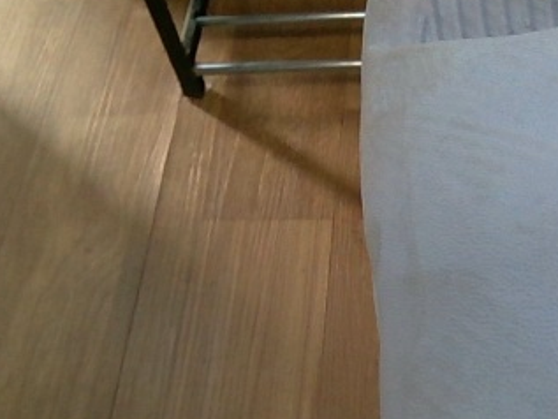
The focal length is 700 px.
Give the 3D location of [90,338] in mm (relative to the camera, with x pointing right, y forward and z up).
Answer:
(-153, 581, -107)

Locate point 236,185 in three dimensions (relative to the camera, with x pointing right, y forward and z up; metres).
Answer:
(-0.037, 0.649, 0.020)

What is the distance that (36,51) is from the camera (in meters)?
0.81

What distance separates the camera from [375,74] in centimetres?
10.6

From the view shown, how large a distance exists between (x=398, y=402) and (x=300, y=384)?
1.531 ft

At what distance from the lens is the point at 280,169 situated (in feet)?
2.14

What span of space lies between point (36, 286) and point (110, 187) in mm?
113

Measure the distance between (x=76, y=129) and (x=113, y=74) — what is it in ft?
0.26

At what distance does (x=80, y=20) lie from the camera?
82.9cm

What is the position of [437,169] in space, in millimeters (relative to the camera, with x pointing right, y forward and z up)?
(20, 87, 5)

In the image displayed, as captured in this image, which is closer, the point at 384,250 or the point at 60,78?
the point at 384,250

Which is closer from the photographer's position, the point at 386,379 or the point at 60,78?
the point at 386,379

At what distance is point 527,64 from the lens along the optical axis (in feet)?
0.31

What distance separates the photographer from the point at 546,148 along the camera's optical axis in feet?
0.28

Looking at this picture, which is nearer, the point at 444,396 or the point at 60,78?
the point at 444,396

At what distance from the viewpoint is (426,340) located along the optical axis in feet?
0.24

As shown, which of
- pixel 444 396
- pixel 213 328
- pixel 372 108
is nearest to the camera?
pixel 444 396

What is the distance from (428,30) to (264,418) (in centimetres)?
43.7

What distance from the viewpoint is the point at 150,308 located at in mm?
588

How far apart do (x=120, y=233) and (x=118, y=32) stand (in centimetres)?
27.2

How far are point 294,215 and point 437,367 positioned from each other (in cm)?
54.7

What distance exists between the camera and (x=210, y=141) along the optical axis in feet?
2.25

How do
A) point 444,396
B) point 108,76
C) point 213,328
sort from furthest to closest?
point 108,76 > point 213,328 > point 444,396
